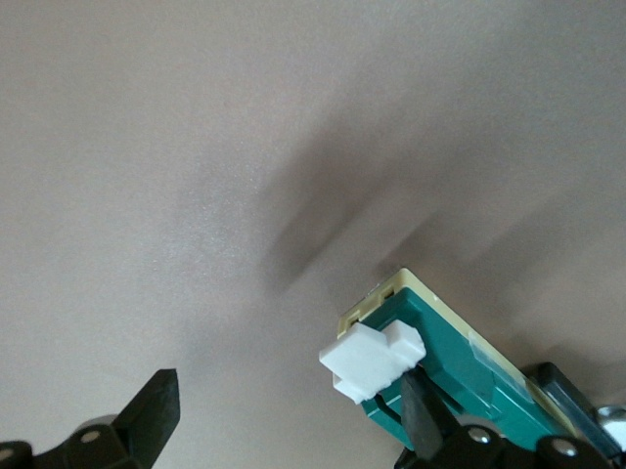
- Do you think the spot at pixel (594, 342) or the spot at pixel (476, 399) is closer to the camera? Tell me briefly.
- It's the spot at pixel (476, 399).
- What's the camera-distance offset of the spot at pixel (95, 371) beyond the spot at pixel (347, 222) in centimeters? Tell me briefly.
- 6.6cm, approximately.
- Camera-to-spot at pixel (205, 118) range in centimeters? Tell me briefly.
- I'd estimate 15.9cm.
